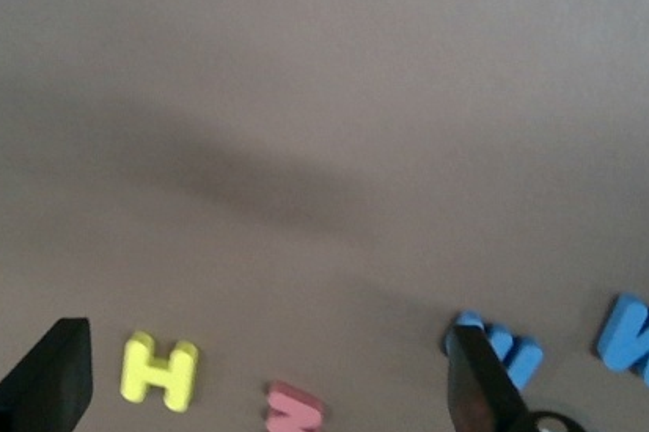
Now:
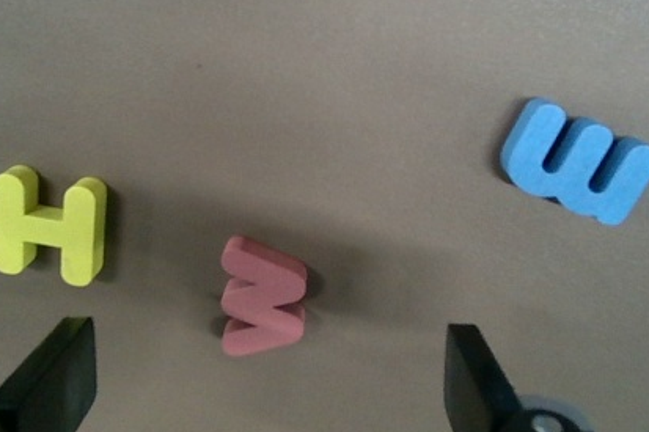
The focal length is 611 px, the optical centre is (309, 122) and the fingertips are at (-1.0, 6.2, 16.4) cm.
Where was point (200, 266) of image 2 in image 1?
[254, 401]
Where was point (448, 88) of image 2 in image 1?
[408, 303]
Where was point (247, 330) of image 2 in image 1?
out of view
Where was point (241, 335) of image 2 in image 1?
out of view
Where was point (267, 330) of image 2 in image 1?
out of view
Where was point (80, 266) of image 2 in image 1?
[179, 399]
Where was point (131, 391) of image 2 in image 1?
out of view
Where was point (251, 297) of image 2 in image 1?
[286, 422]
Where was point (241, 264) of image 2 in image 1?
[280, 402]
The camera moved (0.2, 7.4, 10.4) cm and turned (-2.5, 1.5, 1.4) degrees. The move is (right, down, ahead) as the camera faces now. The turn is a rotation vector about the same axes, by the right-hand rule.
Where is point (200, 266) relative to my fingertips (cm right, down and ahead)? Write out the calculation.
Match in image 1: (254, 401)
Lens distortion: small
Corrected for the turn = (254, 401) rotated by (2.5, -1.5, -1.4) degrees = (245, 371)
Shift in y = 371 − 266 = 105 px
Pixels from centre = 371 − 122 = 249 px
Depth = (focal length × move down − pixels from centre × move ahead) ÷ shift = (611 × 7.4 − 249 × 10.4) ÷ 105 = (4521.4 − 2589.6) ÷ 105 = 1931.8 ÷ 105 = 18.4 cm
Right of the camera = (x − centre x) × depth ÷ focal length = (200 − 309) × 18.4 ÷ 611 = -3.3 cm
Down from the camera = (y − centre y) × depth ÷ focal length = (266 − 122) × 18.4 ÷ 611 = 4.3 cm
From the fingertips = (right, down, depth) − fingertips = (-3.3, 4.3, 18.4) − (-1.0, 6.2, 16.4) = (-2.3, -1.9, 2.0) cm
Between the fingers? no
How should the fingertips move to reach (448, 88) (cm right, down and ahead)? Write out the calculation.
Match in image 1: (408, 303)
Lens distortion: small
Corrected for the turn = (408, 303) rotated by (2.5, -1.5, -1.4) degrees = (395, 271)
Shift in y = 271 − 88 = 183 px
Pixels from centre = 271 − 122 = 149 px
Depth = (focal length × move down − pixels from centre × move ahead) ÷ shift = (611 × 7.4 − 149 × 10.4) ÷ 183 = (4521.4 − 1549.6) ÷ 183 = 2971.8 ÷ 183 = 16.2 cm
Right of the camera = (x − centre x) × depth ÷ focal length = (448 − 309) × 16.2 ÷ 611 = 3.7 cm
Down from the camera = (y − centre y) × depth ÷ focal length = (88 − 122) × 16.2 ÷ 611 = -0.9 cm
From the fingertips = (right, down, depth) − fingertips = (3.7, -0.9, 16.2) − (-1.0, 6.2, 16.4) = (4.7, -7.1, -0.2) cm
Between the fingers? no
